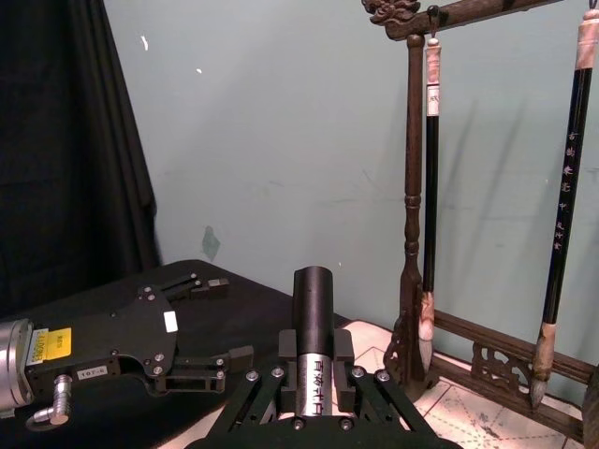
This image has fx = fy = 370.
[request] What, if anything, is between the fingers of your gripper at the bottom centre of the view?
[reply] A dark cylindrical object with a pale, printed band is between the gripper's fingers.
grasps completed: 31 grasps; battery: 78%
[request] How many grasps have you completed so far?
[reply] 31 grasps
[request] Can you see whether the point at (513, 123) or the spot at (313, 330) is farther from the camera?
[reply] point at (513, 123)
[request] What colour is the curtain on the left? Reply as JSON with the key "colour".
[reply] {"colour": "black"}
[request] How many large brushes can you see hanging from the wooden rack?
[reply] Two brushes
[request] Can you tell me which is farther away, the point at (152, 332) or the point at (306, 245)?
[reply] point at (306, 245)
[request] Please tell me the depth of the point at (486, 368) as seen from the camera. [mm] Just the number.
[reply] 288
